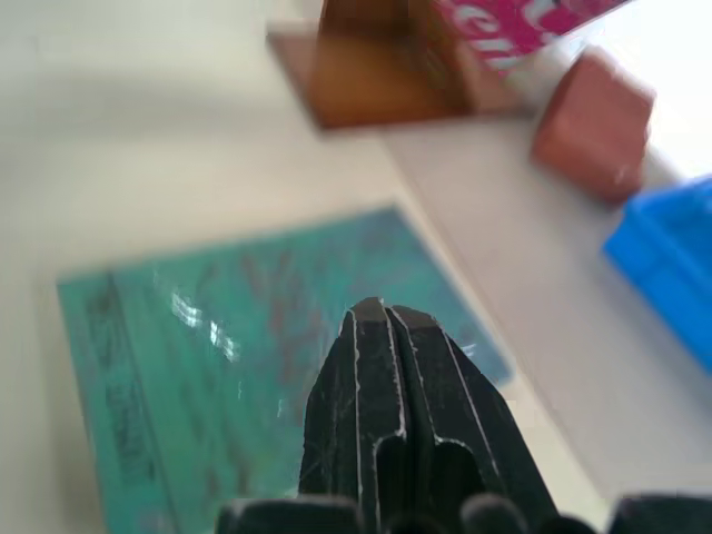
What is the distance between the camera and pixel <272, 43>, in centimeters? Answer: 41.7cm.
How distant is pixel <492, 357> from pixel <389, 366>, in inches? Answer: 10.1in.
